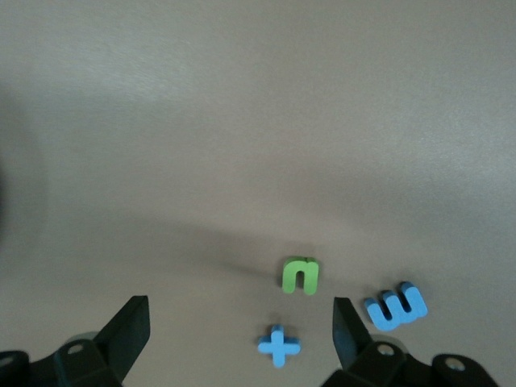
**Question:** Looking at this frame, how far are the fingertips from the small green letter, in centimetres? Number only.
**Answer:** 5.8

